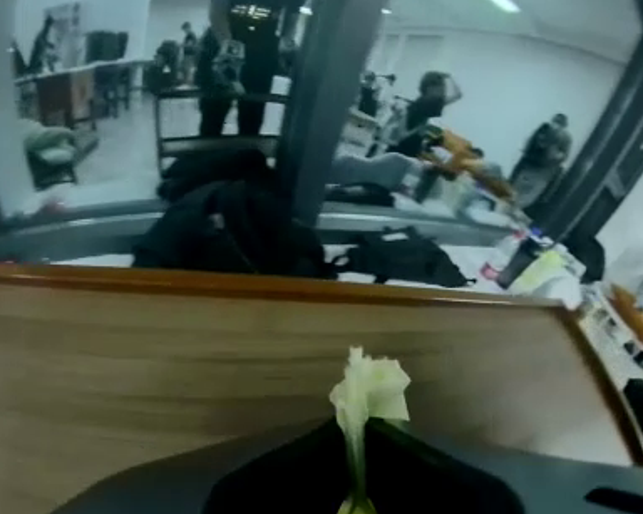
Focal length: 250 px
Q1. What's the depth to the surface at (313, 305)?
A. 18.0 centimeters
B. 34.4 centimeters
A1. A

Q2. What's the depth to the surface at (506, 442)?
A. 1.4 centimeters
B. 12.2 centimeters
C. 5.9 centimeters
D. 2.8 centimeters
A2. B

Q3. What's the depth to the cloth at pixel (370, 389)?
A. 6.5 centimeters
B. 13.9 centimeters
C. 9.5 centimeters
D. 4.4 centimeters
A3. C

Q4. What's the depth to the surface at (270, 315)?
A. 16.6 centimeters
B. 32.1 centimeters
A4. A

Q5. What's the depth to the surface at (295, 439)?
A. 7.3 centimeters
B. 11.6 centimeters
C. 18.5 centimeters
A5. A

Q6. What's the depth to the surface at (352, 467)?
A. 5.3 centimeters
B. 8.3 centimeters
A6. B

